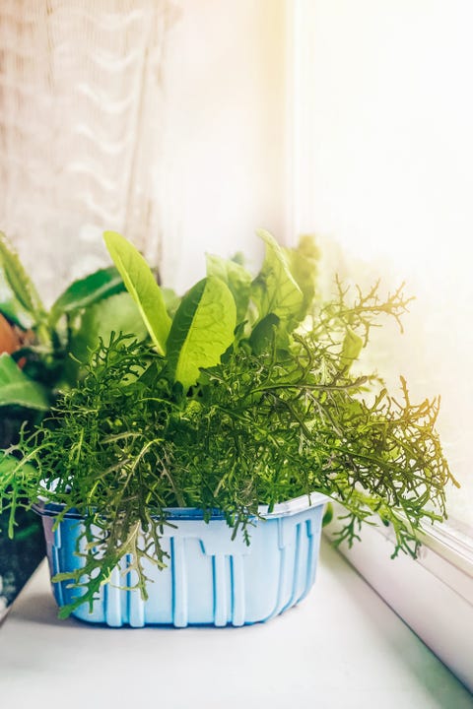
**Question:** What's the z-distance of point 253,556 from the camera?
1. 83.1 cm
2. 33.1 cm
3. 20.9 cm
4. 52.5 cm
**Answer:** 4

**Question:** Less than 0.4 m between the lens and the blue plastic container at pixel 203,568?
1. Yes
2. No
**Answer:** 2

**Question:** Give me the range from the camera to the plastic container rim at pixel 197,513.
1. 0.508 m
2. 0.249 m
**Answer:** 1

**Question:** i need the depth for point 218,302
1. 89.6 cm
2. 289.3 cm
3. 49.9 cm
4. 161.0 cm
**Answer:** 3

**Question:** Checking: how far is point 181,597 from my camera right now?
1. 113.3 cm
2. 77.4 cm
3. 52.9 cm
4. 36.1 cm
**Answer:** 3

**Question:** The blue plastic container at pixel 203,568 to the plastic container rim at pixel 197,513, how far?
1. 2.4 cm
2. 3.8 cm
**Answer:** 2

